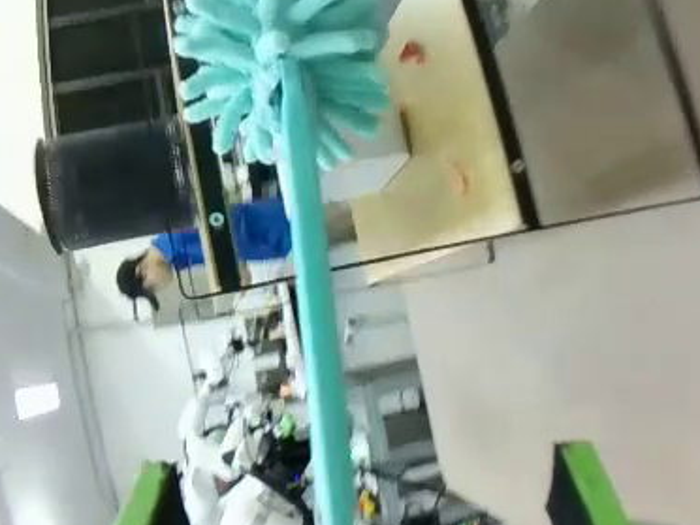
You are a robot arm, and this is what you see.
**Question:** Does the surface at (177, 341) or the surface at (411, 127) sit farther from the camera?
a) the surface at (177, 341)
b) the surface at (411, 127)
**Answer:** a

**Question:** How far away does the surface at (399, 463) sit from the point where this was shot?
a) 416.6 centimetres
b) 141.2 centimetres
c) 242.6 centimetres
**Answer:** c

**Question:** Please tell me the depth of the surface at (509, 422) as seen from the camera.
a) 171.9 centimetres
b) 85.7 centimetres
**Answer:** b

